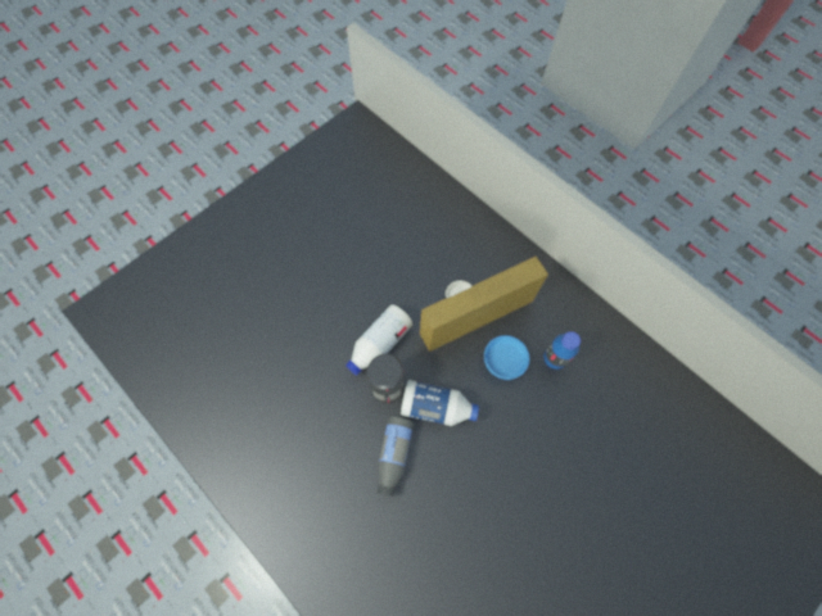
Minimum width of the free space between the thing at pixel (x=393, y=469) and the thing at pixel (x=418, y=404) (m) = 0.010
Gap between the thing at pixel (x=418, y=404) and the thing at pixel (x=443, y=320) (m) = 0.078
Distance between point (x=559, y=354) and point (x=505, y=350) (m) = 0.117
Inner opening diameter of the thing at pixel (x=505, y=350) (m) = 0.085
